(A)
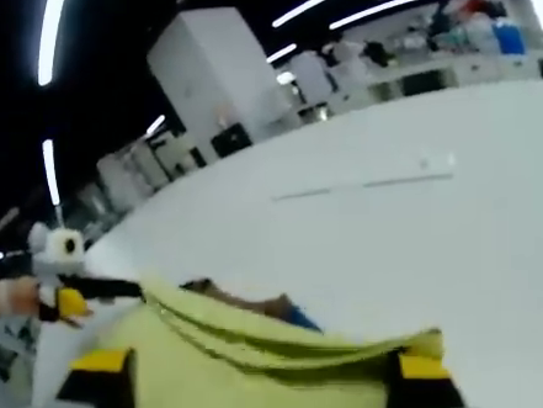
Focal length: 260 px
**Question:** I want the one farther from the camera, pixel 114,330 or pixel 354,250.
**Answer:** pixel 114,330

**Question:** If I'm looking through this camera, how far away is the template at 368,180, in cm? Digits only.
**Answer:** 34.0

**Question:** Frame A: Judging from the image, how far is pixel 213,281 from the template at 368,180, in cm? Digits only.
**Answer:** 24.5

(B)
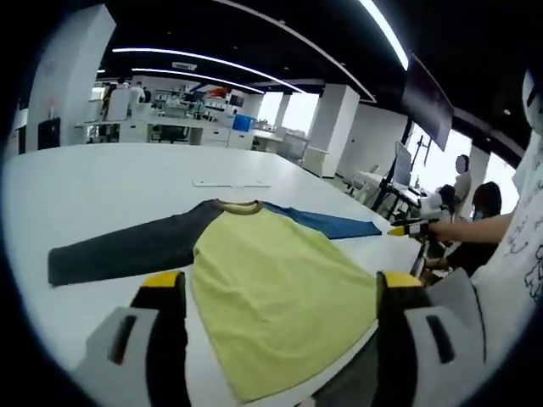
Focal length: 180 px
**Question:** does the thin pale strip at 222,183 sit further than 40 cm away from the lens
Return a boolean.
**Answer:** True

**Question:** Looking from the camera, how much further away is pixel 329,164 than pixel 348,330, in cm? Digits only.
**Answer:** 439.4

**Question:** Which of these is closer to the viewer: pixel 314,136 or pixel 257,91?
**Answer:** pixel 314,136

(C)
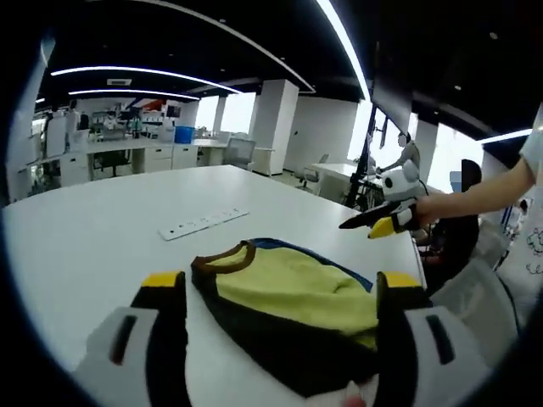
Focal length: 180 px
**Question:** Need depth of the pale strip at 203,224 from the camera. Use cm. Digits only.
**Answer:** 45.0

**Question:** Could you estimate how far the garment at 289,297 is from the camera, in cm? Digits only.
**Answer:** 24.3

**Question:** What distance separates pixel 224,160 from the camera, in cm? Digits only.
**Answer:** 275.4

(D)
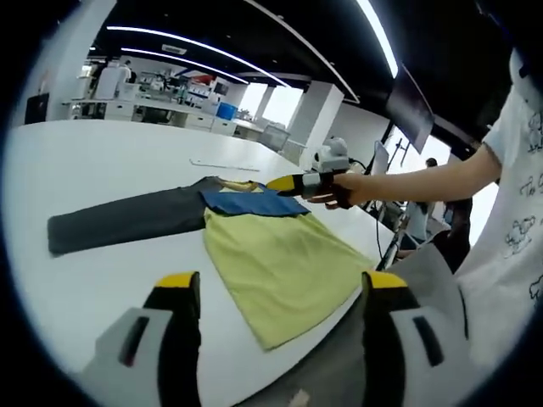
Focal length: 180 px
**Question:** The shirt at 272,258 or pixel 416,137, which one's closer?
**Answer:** shirt at 272,258

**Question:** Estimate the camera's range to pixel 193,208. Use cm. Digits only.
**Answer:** 33.5

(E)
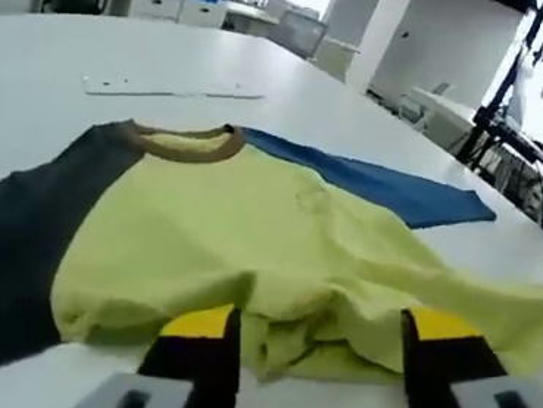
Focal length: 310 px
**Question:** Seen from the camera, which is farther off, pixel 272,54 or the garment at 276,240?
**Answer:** pixel 272,54

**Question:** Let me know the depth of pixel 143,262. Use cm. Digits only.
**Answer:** 18.1

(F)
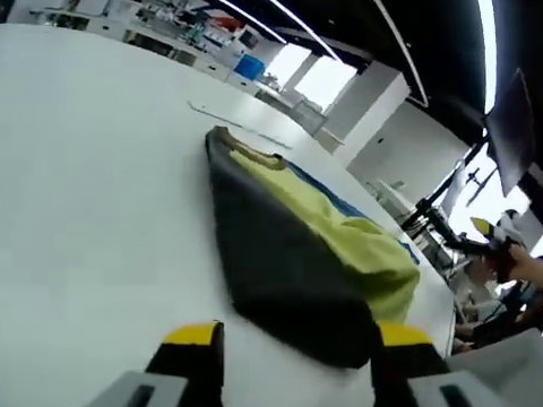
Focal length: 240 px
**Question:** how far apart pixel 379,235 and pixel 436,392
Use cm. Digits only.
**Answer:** 19.2

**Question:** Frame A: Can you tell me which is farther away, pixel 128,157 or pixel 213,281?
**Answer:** pixel 128,157

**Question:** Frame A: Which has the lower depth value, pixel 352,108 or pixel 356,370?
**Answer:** pixel 356,370

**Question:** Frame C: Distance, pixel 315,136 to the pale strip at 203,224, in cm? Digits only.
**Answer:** 515.5

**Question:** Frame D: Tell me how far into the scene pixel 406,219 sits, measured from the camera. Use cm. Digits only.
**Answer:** 157.1

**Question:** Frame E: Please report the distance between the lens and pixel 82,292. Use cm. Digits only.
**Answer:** 14.3

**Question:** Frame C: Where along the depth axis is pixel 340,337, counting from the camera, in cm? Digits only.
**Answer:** 17.3

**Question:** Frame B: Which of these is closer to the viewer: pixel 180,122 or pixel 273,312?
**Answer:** pixel 273,312

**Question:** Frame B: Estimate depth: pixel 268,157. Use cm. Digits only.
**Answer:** 121.0

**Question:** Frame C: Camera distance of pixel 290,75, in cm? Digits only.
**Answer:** 382.9

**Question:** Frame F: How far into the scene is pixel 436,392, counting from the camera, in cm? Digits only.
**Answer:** 4.0

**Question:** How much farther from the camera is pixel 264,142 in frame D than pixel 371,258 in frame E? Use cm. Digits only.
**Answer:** 270.9

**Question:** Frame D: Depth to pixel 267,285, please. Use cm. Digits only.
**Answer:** 24.5

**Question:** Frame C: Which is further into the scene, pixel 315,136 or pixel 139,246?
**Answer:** pixel 315,136

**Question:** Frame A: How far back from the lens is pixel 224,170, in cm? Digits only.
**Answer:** 101.8

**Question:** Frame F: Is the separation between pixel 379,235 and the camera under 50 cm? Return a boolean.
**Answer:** True

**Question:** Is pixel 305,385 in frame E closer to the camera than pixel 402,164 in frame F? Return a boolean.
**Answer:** True

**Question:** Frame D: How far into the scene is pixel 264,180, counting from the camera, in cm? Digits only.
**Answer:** 67.1

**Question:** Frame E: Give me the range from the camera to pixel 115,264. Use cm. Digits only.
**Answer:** 17.1

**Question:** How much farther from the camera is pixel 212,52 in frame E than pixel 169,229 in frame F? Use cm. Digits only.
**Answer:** 50.7

